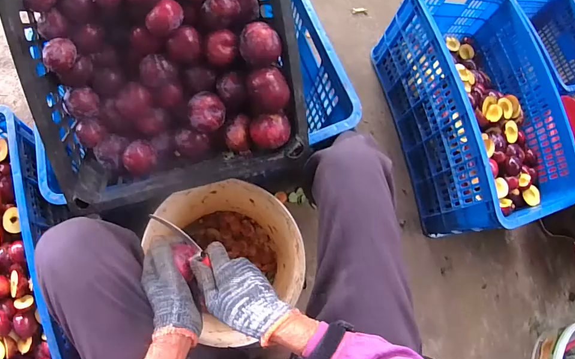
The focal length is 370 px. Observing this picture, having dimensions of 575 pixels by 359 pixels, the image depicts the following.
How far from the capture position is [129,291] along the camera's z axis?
0.374 m

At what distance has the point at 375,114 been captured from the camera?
96.6 cm

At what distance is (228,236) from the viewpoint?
32.10 inches

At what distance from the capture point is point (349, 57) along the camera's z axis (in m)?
1.047

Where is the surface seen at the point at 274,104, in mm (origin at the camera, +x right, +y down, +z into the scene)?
(-14, -96, 471)

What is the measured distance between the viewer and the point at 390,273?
42.9 cm

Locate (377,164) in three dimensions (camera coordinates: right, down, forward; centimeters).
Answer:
(11.3, -2.0, 45.2)

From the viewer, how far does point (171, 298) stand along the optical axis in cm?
37.7

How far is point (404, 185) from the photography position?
3.059 ft

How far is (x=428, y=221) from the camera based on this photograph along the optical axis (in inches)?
35.04

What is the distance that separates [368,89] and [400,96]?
10.8 centimetres

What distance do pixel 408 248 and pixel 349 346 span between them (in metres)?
0.614

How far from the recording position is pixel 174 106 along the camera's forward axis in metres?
0.497

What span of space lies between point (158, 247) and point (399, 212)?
26.61 inches

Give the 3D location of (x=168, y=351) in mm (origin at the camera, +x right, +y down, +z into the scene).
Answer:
(-123, 187, 355)

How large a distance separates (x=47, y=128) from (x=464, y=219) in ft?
2.595

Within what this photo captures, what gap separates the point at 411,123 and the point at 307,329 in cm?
66.2
